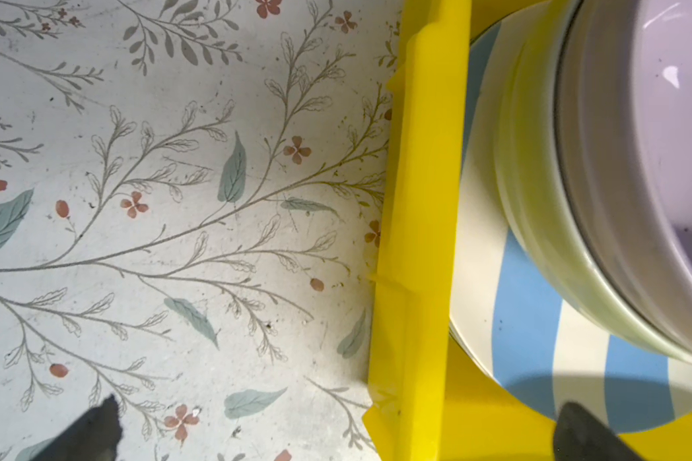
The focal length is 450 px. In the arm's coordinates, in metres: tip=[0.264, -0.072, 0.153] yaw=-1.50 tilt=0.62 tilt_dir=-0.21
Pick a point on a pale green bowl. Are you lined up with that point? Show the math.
Pale green bowl: pixel (530, 190)
Where the gripper would land if it went straight down: (274, 318)
Error right in the picture: about 0.079 m
Error up in the picture: about 0.054 m
Picture right, in the arm's axes = (cos(yaw), sin(yaw)) = (cos(-1.50), sin(-1.50)) = (0.071, -0.997)
Picture up, in the arm's axes = (-sin(yaw), cos(yaw)) = (0.997, 0.071)
Move = error right * picture right + error up * picture up = 0.079 * (0.071, -0.997) + 0.054 * (0.997, 0.071) = (0.059, -0.075) m
Goal = tip + move = (0.264, -0.072) + (0.059, -0.075) = (0.323, -0.147) m
Distance to move = sqrt(0.059^2 + (-0.075)^2) = 0.095 m
Lined up (within 0.02 m)? 0.095 >= 0.02, so no
